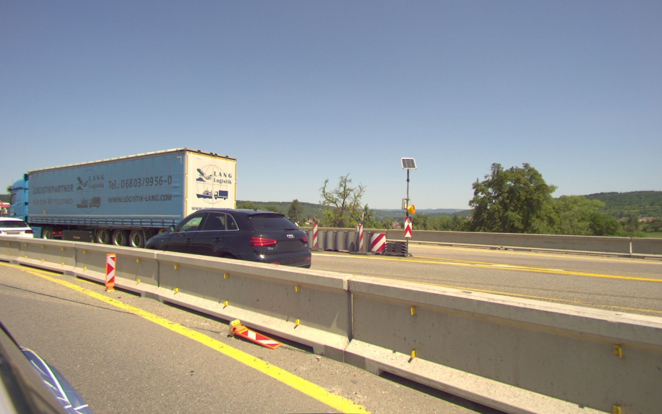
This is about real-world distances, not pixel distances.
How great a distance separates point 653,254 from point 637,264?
10.3 ft

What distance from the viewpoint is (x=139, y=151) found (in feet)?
43.5

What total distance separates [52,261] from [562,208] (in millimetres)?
58402

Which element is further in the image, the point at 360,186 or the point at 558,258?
the point at 360,186

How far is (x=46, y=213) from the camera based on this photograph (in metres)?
18.3

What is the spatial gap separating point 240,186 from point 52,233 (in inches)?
464

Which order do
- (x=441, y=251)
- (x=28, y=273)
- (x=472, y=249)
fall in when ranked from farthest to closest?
(x=472, y=249) → (x=441, y=251) → (x=28, y=273)

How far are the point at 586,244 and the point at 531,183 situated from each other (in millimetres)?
38849

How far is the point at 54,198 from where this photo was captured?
1784cm

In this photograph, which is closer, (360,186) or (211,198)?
(211,198)

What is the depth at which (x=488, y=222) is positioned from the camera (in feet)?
165

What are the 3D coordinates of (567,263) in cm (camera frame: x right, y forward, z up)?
(773, 1101, -180)

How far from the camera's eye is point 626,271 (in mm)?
8921

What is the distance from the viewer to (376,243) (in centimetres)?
1330

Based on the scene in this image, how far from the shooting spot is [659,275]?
8.50m

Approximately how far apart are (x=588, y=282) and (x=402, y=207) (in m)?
6.23

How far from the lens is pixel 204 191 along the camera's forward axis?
509 inches

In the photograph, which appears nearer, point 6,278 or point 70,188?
point 6,278

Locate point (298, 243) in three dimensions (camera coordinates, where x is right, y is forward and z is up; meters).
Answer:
(-0.47, 5.94, -0.63)

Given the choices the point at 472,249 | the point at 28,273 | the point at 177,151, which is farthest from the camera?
the point at 472,249

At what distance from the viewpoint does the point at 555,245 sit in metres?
15.7

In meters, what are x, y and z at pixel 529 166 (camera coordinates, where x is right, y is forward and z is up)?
(30.61, 51.73, 5.72)

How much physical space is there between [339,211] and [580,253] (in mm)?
42132
